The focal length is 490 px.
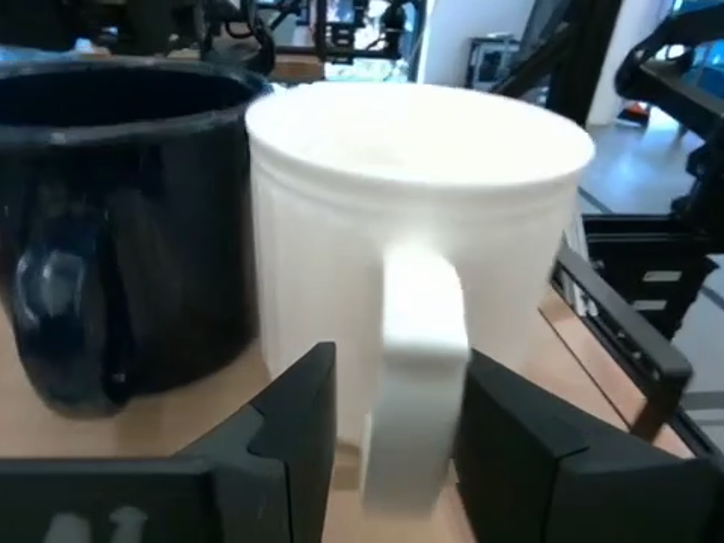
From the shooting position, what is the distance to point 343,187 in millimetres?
94

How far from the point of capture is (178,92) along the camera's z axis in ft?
0.61

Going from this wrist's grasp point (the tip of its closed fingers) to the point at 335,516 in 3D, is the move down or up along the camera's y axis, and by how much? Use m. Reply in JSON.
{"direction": "down", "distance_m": 0.049}

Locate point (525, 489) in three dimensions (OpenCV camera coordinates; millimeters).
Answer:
(22, 30, 67)

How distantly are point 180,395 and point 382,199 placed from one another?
10.5cm

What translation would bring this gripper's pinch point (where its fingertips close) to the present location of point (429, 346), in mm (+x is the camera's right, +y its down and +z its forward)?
(5, -9, -37)

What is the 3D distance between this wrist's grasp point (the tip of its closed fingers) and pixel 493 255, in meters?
0.03

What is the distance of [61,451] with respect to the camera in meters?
0.14

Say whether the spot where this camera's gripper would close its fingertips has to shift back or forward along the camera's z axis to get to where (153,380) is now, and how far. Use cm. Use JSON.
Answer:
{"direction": "forward", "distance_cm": 4.2}

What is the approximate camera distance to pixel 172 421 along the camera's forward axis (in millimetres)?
148

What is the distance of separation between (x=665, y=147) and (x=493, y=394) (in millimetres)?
4597

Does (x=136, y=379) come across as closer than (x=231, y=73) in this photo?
Yes

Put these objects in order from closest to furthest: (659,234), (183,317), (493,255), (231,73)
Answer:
(493,255) < (183,317) < (231,73) < (659,234)

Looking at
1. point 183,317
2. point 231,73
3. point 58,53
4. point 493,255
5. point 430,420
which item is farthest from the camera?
point 58,53

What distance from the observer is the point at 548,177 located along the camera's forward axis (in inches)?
3.84

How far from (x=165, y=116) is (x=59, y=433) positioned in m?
0.12

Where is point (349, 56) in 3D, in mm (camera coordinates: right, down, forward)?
(-58, -925, 2105)

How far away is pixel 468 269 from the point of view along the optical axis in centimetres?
10.0

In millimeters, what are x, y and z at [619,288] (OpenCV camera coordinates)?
(306, 21, 595)

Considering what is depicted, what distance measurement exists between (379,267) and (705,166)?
648 millimetres

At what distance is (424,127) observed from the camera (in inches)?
6.01

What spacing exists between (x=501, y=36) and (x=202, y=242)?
5043mm

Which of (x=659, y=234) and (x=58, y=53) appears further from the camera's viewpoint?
(x=659, y=234)

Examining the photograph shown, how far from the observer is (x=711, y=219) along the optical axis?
605 millimetres

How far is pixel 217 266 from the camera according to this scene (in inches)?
5.75

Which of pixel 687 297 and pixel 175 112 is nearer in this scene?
pixel 175 112

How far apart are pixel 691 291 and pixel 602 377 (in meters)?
0.53
